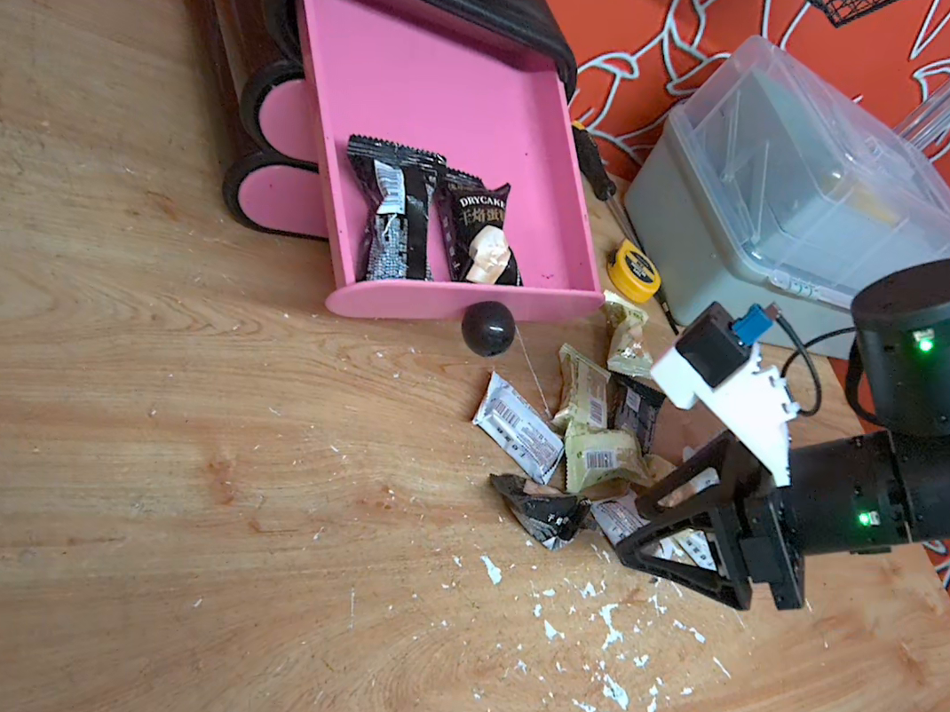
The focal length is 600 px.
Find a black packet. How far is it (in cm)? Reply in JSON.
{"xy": [401, 172], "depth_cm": 31.6}
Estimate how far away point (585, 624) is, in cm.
39.7
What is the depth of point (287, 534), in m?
0.318
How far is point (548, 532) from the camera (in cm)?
40.0
